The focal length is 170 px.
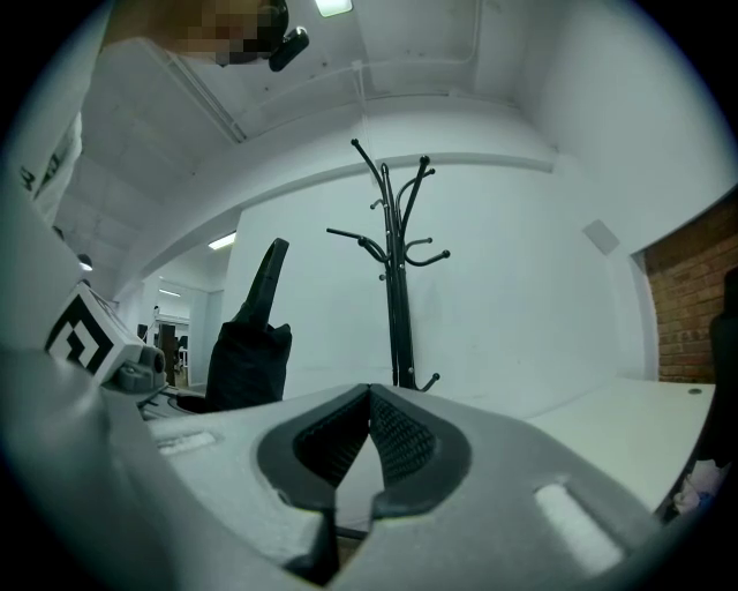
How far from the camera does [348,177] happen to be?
3.359 feet

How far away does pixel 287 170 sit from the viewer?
3.757ft

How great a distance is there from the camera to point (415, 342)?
2.288 feet

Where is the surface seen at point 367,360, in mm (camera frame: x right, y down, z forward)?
(-10, 279, 709)

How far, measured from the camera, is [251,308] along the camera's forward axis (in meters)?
0.13

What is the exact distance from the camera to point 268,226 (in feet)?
3.49

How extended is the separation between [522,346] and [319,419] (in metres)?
0.88

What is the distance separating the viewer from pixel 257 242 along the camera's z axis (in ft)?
3.44

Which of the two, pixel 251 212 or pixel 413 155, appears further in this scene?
pixel 251 212

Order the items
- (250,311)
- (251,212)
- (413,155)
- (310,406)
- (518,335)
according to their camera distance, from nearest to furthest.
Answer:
(310,406) → (250,311) → (518,335) → (413,155) → (251,212)

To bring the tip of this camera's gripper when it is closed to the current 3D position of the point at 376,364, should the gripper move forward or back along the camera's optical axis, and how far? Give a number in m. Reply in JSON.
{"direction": "forward", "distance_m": 0.591}

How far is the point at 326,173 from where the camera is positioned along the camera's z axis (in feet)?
3.39

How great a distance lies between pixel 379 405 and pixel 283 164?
1.77 meters

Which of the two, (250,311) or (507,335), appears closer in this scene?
(250,311)

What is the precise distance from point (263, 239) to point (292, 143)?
43.58 inches

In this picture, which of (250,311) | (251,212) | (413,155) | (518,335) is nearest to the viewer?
(250,311)

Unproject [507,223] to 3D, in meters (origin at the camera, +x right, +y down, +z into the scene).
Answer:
(0.738, -0.380, 0.749)

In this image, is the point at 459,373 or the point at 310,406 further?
the point at 459,373

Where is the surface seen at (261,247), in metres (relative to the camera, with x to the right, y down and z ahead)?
(-0.717, -0.311, 1.026)

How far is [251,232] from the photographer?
1095mm

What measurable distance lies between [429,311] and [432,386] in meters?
0.31

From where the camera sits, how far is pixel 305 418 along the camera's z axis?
6.1 centimetres

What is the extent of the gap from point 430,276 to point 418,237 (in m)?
0.21

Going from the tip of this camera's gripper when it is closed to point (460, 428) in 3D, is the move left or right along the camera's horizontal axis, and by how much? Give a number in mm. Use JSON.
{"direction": "right", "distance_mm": 42}

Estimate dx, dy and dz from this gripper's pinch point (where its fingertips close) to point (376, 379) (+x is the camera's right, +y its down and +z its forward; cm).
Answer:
(3.6, 29.8, 57.4)

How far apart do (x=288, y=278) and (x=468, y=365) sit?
968 mm

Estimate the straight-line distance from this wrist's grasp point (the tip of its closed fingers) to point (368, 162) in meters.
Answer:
0.57
